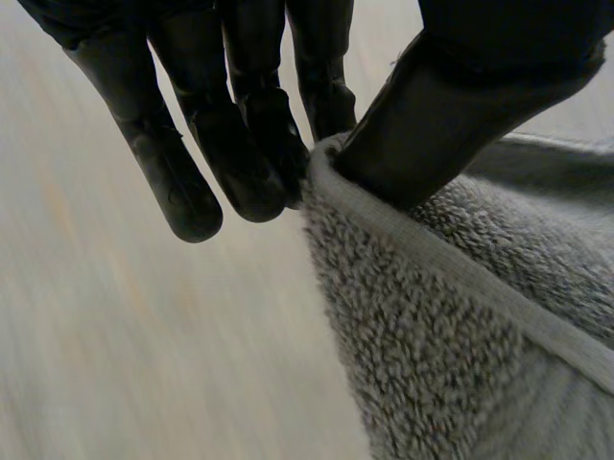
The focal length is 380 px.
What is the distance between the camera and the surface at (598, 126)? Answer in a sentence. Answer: The depth of the surface at (598, 126) is 0.66 m.
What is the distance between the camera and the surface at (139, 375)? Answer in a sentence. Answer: The depth of the surface at (139, 375) is 0.46 m.
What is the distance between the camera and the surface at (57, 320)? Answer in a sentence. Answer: The depth of the surface at (57, 320) is 0.45 m.
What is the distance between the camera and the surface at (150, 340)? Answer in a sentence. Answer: The depth of the surface at (150, 340) is 0.47 m.
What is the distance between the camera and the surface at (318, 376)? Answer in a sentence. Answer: The depth of the surface at (318, 376) is 0.50 m.
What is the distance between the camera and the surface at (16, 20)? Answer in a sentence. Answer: The depth of the surface at (16, 20) is 0.50 m.
